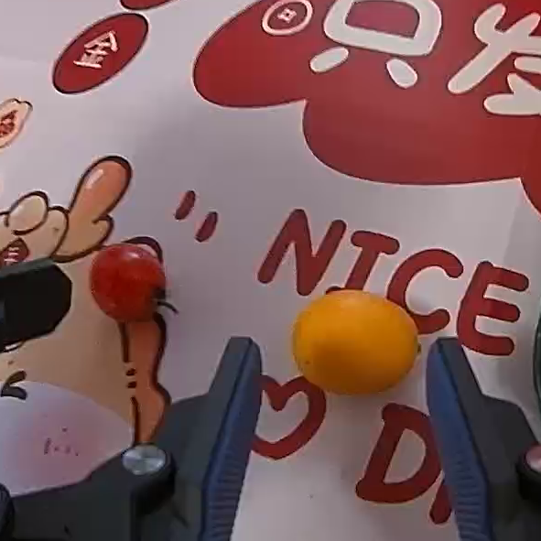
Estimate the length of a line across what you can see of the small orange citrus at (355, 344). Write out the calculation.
Actual span: about 3.1 cm
Opposite edges: (355, 289), (355, 395)
Apparent span = 395 - 289 = 106 px
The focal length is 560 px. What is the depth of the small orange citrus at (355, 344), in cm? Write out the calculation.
Distance = focal length * actual span / apparent span = 560 * 3.1 / 106 = 16.4 cm
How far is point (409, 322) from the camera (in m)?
0.161
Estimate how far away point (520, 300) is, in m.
0.180
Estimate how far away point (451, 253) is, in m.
0.192
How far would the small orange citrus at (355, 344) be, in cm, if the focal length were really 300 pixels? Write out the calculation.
Distance = focal length * actual span / apparent span = 300 * 3.1 / 106 = 8.8 cm
